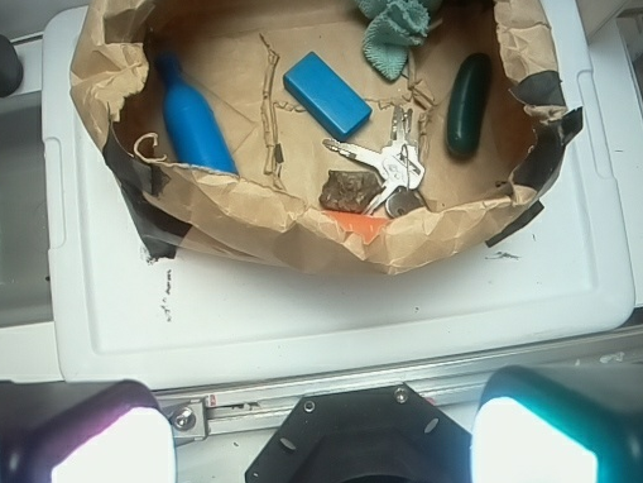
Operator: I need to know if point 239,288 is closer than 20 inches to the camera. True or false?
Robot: True.
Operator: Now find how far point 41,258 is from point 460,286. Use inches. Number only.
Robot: 12.3
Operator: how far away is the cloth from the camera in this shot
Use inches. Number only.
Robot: 10.5
